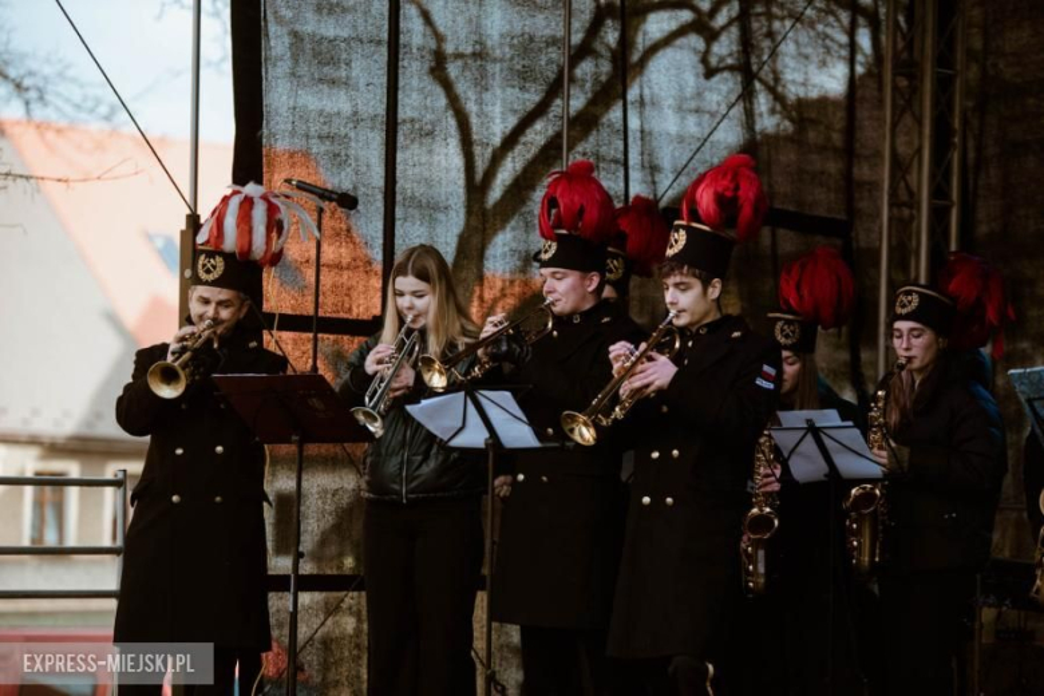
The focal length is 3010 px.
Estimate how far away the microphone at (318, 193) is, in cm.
1213.3
